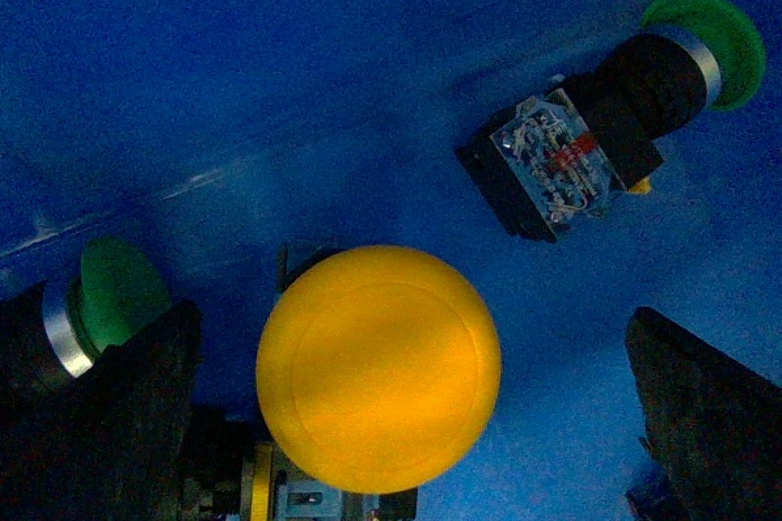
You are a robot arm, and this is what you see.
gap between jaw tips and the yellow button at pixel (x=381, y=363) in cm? 2.3
